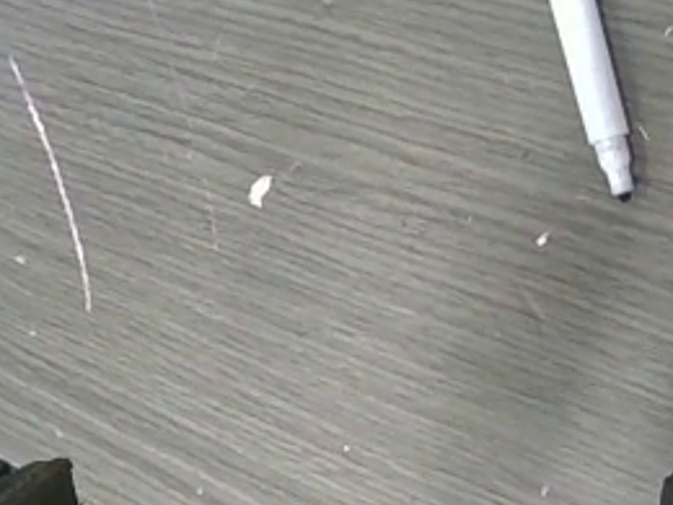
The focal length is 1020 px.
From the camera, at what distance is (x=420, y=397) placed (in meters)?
0.258

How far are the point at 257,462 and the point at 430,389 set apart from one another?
6.0 centimetres

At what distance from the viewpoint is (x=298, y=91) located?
0.883 feet

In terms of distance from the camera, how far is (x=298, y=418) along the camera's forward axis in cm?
27.7

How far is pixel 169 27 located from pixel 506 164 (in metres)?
0.105

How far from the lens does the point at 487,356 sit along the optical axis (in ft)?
0.814

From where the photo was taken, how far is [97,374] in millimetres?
312

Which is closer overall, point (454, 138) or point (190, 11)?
point (454, 138)

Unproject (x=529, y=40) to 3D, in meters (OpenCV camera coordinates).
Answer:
(0.044, -0.048, 0.238)

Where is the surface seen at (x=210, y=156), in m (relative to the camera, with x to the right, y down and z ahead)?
(-0.034, -0.026, 0.285)

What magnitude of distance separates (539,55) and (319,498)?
12.9 cm

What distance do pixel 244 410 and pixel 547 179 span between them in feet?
0.355

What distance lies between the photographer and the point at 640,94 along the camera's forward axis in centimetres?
22.6

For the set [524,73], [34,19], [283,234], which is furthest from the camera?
[34,19]

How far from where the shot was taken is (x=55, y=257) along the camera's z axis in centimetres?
31.7

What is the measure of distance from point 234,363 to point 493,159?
0.311 ft

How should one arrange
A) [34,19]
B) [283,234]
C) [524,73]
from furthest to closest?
[34,19], [283,234], [524,73]

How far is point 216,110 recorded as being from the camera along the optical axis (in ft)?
0.927

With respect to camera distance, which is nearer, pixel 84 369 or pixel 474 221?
pixel 474 221

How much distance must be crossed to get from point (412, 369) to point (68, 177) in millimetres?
124

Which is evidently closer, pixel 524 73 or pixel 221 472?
pixel 524 73

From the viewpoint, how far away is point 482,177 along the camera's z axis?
0.246 m

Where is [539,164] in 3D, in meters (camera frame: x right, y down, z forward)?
(0.047, -0.020, 0.239)
